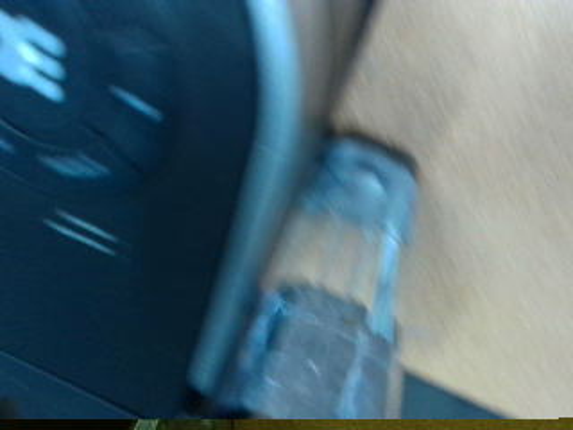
[INFO] camera range to the point at 557,94 (millimeters): 391
[INFO] lens-to-point at 466,353 distance (millimeters): 524
[INFO] direct distance the point at 171,221–the point at 557,94 (millimeters): 346
[INFO] the point at 171,221 observed depth (millimeters): 136
